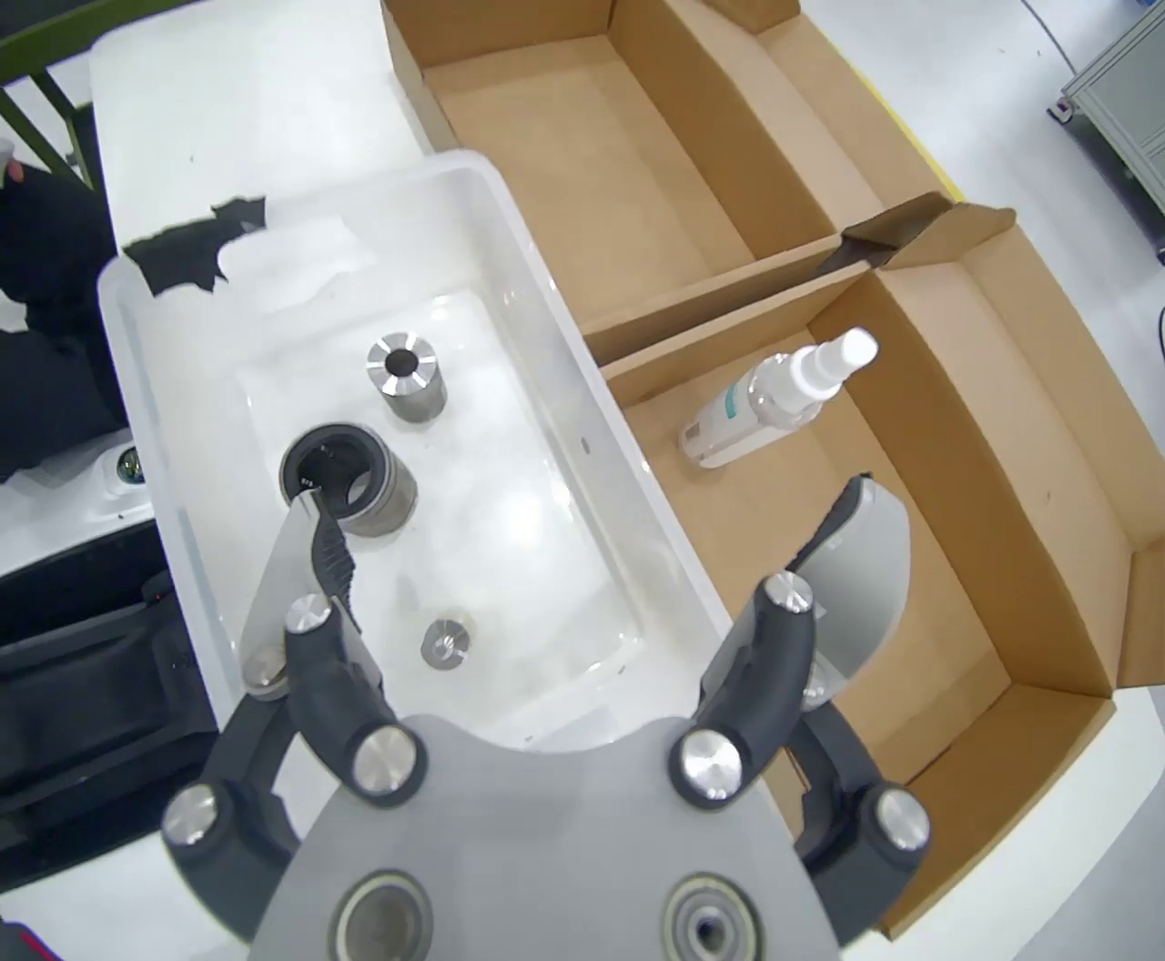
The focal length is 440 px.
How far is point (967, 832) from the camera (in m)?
0.210
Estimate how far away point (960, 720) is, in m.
0.276
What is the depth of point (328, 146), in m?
0.328
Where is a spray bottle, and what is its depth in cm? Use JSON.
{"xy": [783, 391], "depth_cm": 19.7}
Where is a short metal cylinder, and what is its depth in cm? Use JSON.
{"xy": [402, 361], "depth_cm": 24.4}
